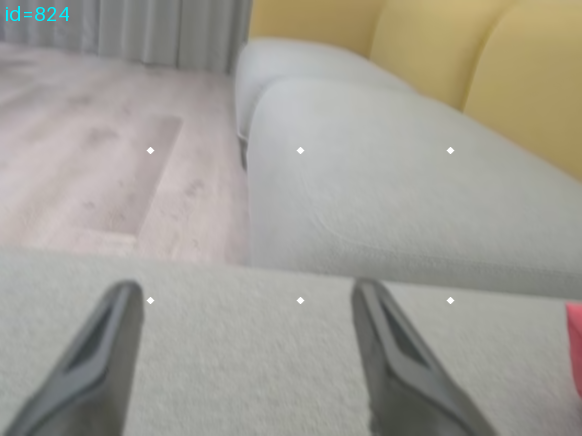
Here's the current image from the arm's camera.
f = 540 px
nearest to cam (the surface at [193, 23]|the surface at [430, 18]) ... surface at [430, 18]
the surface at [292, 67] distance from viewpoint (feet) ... 5.8
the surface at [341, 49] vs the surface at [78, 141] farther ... surface at [341, 49]
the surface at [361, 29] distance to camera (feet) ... 8.9
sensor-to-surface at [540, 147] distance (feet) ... 4.1
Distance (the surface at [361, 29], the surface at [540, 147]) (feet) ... 5.5
